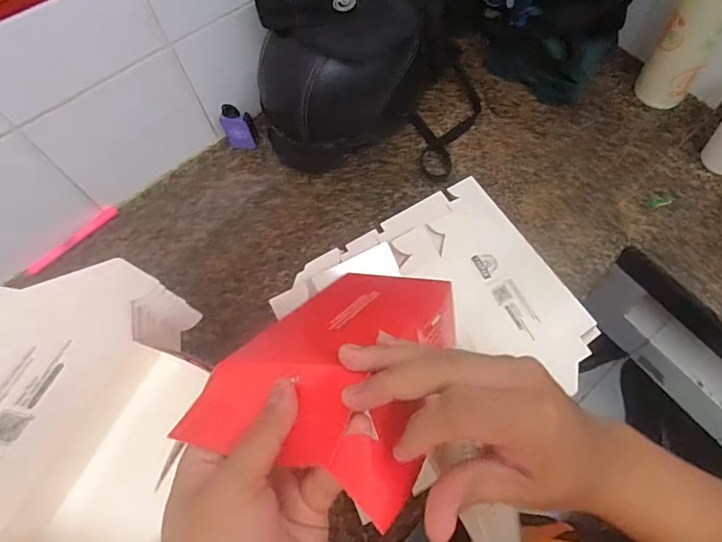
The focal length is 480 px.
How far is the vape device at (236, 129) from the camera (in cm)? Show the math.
Edges: (229, 103), (247, 150)
Actual span ≈ 7.9 cm
Apparent span = √((247 − 229)² + (150 − 103)²) = 50 px
Distance from the camera = focal length × actual span / apparent span = 480 × 7.9 / 50 = 75.8 cm
